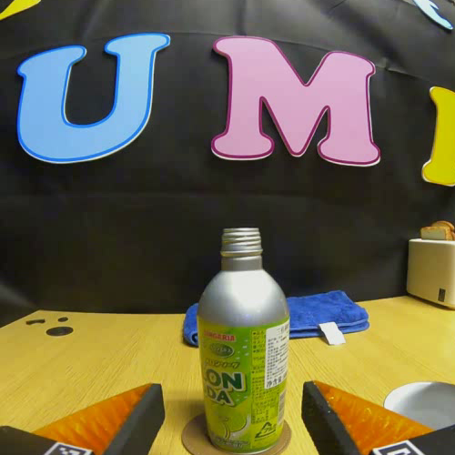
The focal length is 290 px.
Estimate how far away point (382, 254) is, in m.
0.595
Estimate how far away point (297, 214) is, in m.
0.548
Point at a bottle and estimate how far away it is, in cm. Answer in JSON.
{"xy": [243, 348], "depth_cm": 16.0}
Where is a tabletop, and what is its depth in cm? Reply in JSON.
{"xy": [15, 376], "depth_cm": 24.8}
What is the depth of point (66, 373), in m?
0.284
